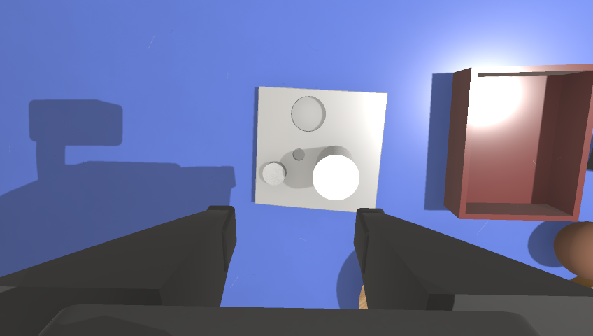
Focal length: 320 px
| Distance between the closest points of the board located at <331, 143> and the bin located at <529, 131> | 4.8 cm |
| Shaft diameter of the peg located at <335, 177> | 2.9 cm |
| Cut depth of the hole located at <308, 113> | 0.5 cm |
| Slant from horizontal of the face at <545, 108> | 0° |
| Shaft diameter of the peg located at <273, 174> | 1.8 cm |
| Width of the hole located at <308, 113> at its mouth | 2.7 cm |
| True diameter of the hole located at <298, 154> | 1.0 cm |
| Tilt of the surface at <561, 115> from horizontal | 90° |
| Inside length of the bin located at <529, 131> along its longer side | 9.4 cm |
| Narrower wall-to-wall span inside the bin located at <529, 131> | 6.9 cm |
